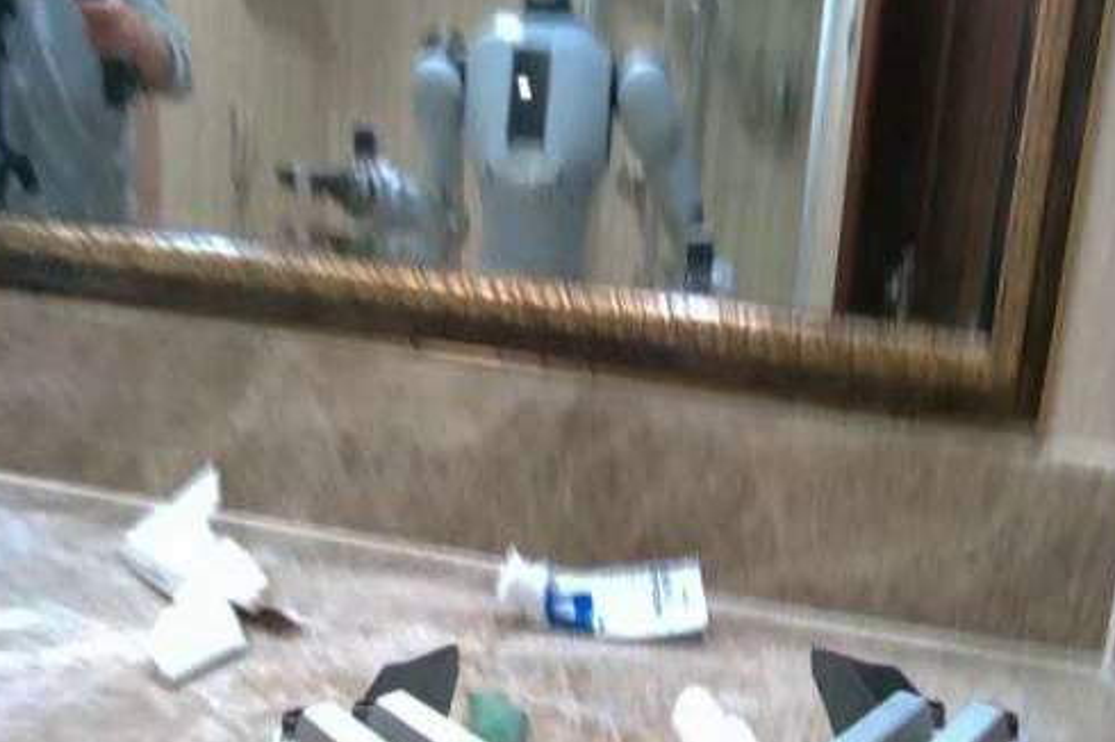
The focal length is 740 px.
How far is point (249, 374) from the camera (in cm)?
62.9
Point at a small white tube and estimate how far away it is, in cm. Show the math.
Location: (654, 597)
Opposite edges: (496, 590), (703, 601)
Size in pixels = sqrt((703 - 496)^2 + (601 - 590)^2) = 207 px
Real size: about 15.1 cm
Distance from the camera = focal length * real size / size in pixels = 740 * 15.1 / 207 = 54.0 cm
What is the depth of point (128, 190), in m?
1.599
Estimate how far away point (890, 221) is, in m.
1.285
